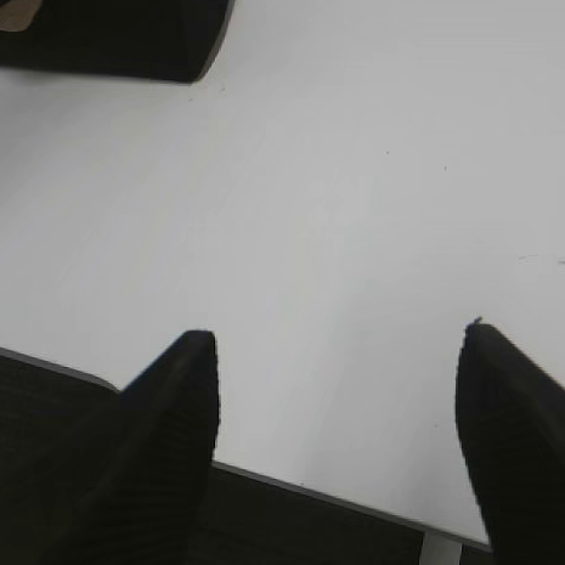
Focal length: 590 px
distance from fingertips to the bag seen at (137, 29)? 0.242 m
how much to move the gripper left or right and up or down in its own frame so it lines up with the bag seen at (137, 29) 0.095 m left, 0.050 m up
